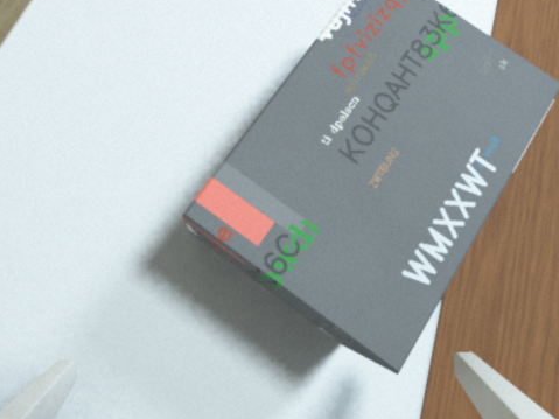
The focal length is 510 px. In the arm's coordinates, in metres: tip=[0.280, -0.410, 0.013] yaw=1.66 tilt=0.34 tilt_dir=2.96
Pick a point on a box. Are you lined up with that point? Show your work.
Box: pixel (375, 166)
Where the gripper would land: (250, 341)
Offset right in the picture ~ 0.030 m
Offset up in the picture ~ 0.050 m
Picture right, in the arm's axes = (cos(yaw), sin(yaw)) = (cos(1.66), sin(1.66)) = (-0.089, 0.996)
Picture up, in the arm's axes = (-sin(yaw), cos(yaw)) = (-0.996, -0.089)
Move = offset right * picture right + offset up * picture up = 0.030 * (-0.089, 0.996) + 0.050 * (-0.996, -0.089) = (-0.052, 0.025) m
Goal = tip + move = (0.280, -0.410) + (-0.052, 0.025) = (0.228, -0.385) m
Distance to move = sqrt((-0.052)**2 + 0.025**2) = 0.058 m
Lined up (within 0.02 m)? 0.058 >= 0.02, so no
